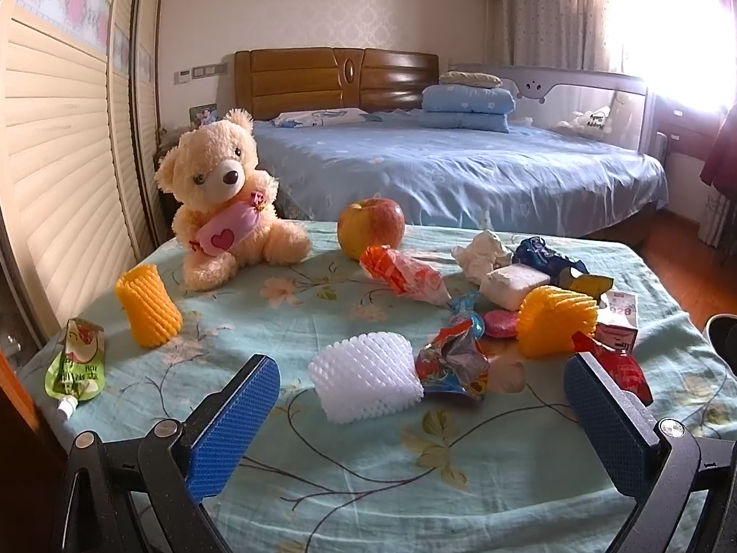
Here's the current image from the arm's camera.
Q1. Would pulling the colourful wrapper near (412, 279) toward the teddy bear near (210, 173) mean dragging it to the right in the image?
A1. no

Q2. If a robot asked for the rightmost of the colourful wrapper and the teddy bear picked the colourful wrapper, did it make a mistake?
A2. no

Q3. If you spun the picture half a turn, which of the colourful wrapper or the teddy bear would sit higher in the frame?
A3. the colourful wrapper

